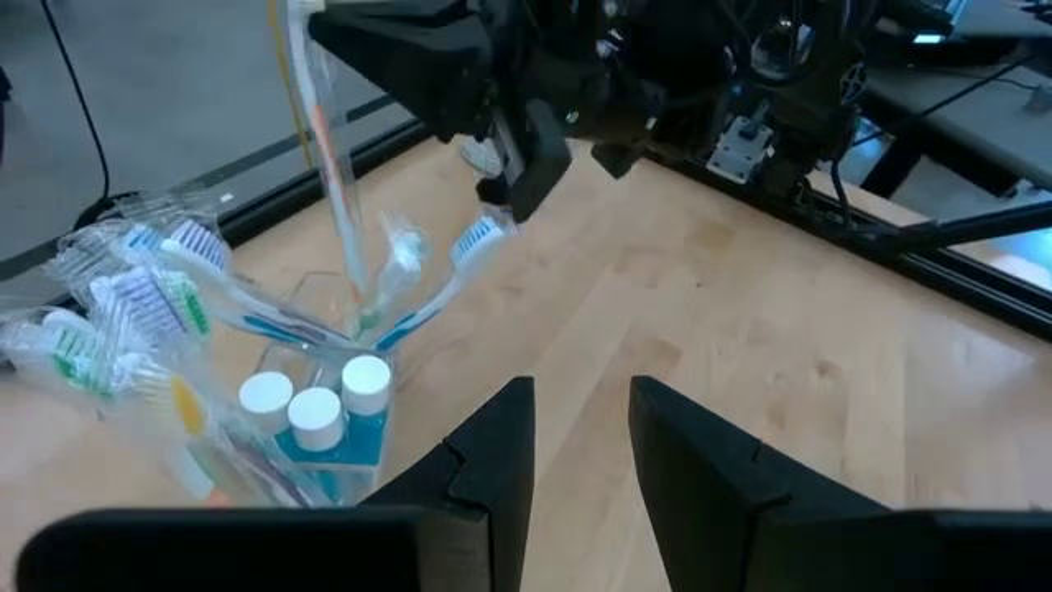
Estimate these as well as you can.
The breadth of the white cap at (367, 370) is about 21 mm.
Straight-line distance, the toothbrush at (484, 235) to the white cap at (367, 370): 87 mm.
